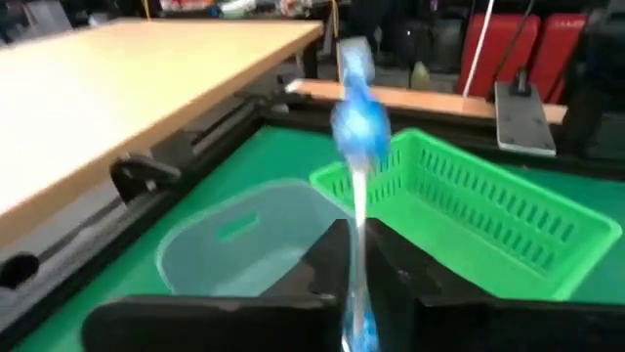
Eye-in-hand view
- What's the spatial distance between the green basket seen at <493, 220> and the surface at <149, 261>, in inches? Leave out the unit.
= 10.3
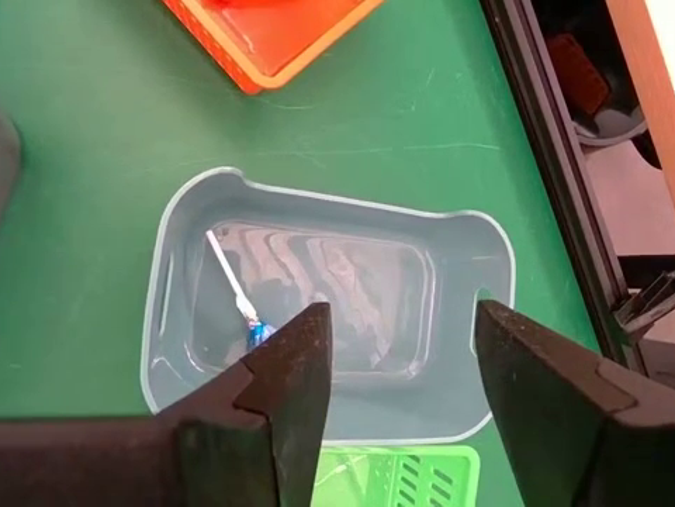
- What's the spatial distance between the blue lollipop seen at <242, 302> and the surface at <241, 361>, in inches? Leave out the unit.
= 6.0
